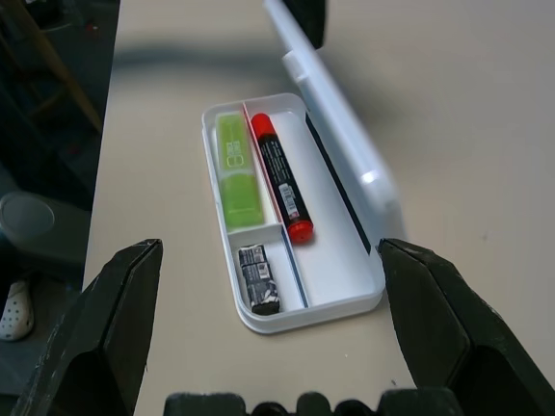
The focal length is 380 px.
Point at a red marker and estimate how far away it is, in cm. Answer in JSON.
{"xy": [290, 204], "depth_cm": 24.2}
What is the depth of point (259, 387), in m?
0.191
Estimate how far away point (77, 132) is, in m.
1.475
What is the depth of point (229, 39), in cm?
40.1
